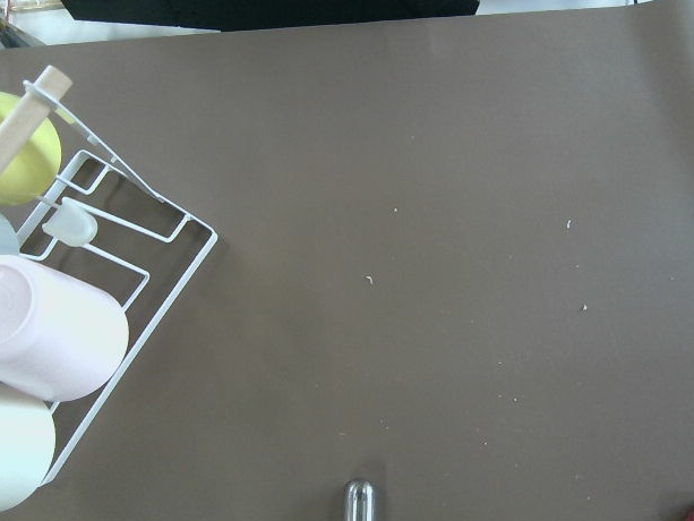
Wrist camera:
Looking through the camera, point 260,346 is about 16.4 inches away.
From the viewpoint of this photo, point 517,340 is 16.8 inches away.
The distance between the camera and point 106,400 comes out to 15.9 inches.
